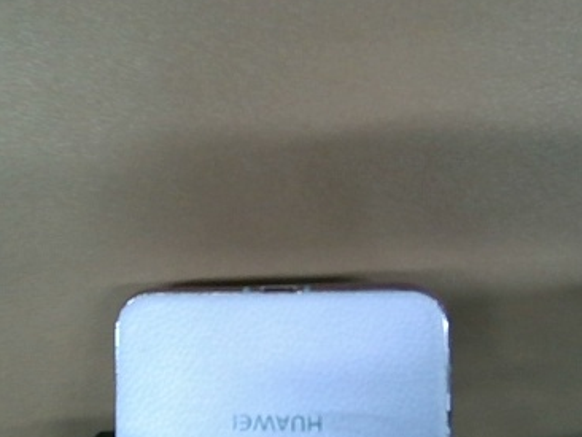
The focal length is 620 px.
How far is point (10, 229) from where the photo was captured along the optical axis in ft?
0.53

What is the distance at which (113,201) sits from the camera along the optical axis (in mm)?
161

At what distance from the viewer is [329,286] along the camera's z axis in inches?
5.79

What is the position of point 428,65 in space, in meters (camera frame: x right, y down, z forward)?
(0.036, -0.040, 0.159)

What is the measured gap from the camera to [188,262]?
0.537 feet

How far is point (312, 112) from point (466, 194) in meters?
0.05

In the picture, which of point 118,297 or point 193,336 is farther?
point 118,297

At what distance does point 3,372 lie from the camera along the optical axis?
0.544ft

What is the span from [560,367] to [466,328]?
32 mm

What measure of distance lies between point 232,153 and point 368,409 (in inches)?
2.83

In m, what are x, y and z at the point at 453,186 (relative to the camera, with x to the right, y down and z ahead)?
(0.044, -0.009, 0.164)

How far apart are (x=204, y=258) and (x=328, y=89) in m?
0.05

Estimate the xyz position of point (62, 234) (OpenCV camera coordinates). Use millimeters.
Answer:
(-58, 4, 161)

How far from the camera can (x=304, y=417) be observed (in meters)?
0.14

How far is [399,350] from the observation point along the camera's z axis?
136 millimetres

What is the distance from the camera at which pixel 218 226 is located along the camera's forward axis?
0.534 feet

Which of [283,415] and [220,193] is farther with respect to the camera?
[220,193]

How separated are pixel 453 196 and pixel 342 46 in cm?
4.9

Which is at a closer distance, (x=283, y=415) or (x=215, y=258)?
(x=283, y=415)

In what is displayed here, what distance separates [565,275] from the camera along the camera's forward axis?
0.553 ft

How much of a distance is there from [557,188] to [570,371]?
5.4 cm
